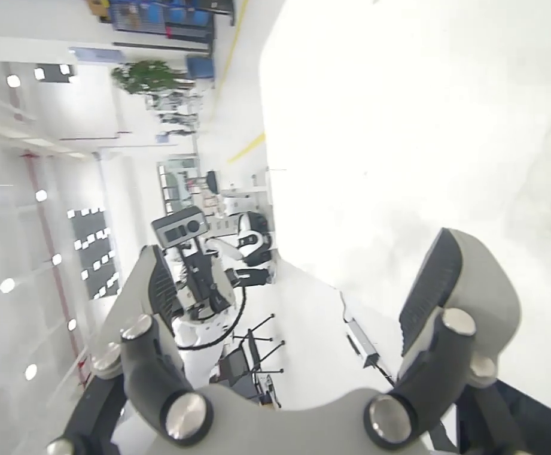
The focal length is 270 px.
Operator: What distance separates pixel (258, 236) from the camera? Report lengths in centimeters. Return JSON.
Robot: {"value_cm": 295.8}
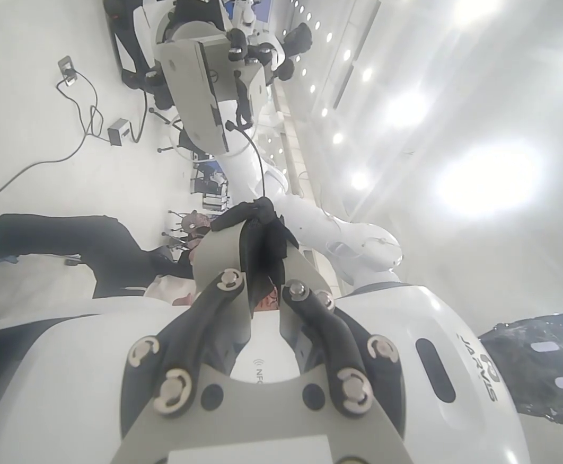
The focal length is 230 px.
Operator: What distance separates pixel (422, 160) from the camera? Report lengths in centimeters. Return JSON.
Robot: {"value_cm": 447.3}
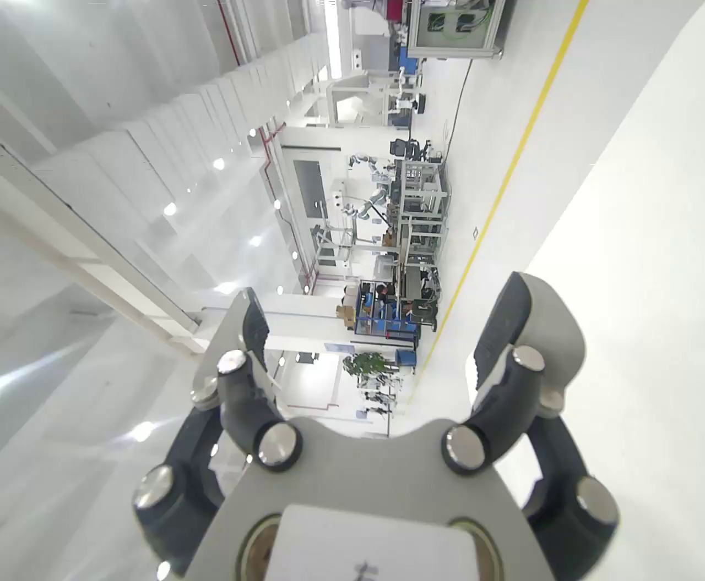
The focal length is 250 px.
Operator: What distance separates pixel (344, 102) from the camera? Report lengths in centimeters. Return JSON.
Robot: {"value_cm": 657.9}
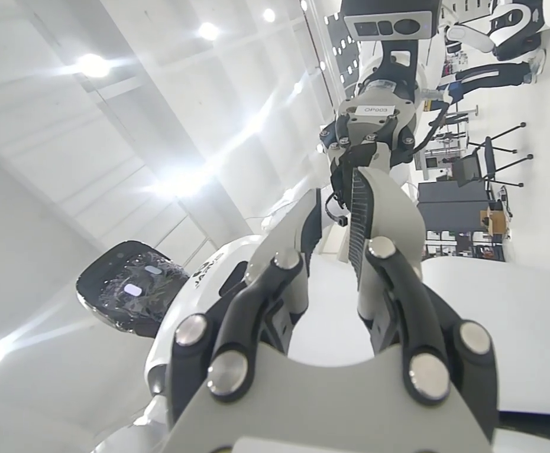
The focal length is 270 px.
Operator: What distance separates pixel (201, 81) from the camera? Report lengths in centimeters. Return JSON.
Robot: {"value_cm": 510.3}
